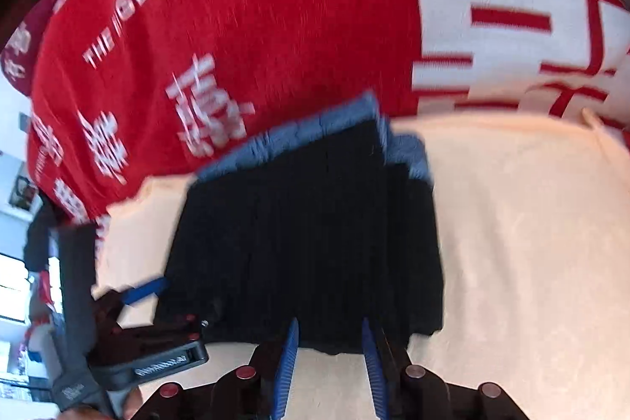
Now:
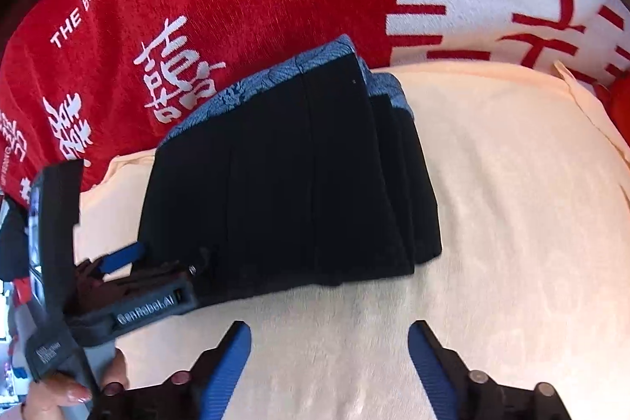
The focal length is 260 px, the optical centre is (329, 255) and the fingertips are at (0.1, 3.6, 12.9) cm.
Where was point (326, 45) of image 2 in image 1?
[351, 102]
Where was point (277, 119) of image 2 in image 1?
[299, 184]
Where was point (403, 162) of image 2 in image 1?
[410, 236]
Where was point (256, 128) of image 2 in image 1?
[280, 190]
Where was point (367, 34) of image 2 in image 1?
[393, 86]
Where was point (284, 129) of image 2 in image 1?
[304, 196]
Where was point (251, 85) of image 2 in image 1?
[279, 140]
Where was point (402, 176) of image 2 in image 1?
[407, 254]
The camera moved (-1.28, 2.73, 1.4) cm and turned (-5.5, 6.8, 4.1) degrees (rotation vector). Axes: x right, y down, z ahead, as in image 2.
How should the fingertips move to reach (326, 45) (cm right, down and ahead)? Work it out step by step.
Match in image 1: (351, 102)
Lens distortion: too large to triangulate
Estimated depth ≈ 15.4 cm
Right of the camera ≈ -0.2 cm
Down from the camera ≈ -16.5 cm
From the fingertips = (right, down, depth) - fingertips = (-0.2, -16.5, 15.4) - (0.1, 3.6, 12.9) = (-0.3, -20.1, 2.5) cm
Is that point where the fingertips would close? no
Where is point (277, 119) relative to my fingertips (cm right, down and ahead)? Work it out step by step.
Match in image 1: (299, 184)
Lens distortion: too large to triangulate
Estimated depth ≈ 16.9 cm
Right of the camera ≈ -3.8 cm
Down from the camera ≈ -10.0 cm
From the fingertips = (right, down, depth) - fingertips = (-3.8, -10.0, 16.9) - (0.1, 3.6, 12.9) = (-3.9, -13.6, 4.0) cm
Is that point where the fingertips would close? no
